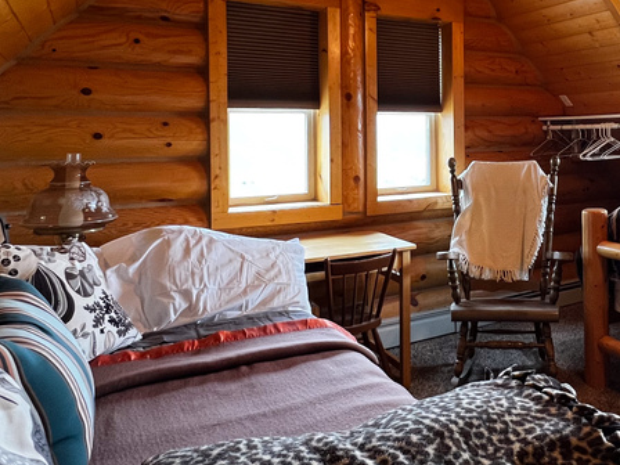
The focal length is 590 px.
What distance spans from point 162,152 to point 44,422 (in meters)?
2.18

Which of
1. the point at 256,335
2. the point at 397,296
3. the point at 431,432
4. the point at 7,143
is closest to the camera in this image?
the point at 431,432

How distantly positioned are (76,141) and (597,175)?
3365 millimetres

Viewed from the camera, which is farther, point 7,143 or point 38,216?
point 7,143

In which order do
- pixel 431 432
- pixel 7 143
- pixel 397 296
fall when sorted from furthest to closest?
pixel 397 296, pixel 7 143, pixel 431 432

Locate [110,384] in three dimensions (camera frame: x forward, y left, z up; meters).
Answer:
(1.92, 0.51, -0.39)

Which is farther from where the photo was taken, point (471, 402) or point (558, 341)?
point (558, 341)

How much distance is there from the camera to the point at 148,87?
3.25m

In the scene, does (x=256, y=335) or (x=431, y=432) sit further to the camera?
(x=256, y=335)

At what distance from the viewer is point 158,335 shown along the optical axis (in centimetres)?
235

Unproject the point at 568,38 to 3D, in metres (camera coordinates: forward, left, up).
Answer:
(3.41, -1.64, 1.24)

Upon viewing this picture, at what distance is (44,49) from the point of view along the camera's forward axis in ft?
10.1

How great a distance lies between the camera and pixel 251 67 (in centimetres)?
343

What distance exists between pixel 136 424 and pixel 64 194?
119 centimetres

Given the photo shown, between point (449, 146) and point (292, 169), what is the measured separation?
1.01 metres

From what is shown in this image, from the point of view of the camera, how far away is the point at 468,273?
10.5ft

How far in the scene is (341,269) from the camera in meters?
2.78

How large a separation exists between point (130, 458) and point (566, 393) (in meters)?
0.99

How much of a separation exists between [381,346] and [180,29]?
1950mm

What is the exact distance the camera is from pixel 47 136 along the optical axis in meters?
3.17

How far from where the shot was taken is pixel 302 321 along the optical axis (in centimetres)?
237

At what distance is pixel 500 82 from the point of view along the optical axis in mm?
3875

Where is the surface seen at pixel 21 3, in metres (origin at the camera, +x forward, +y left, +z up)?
(2.33, 0.97, 0.83)
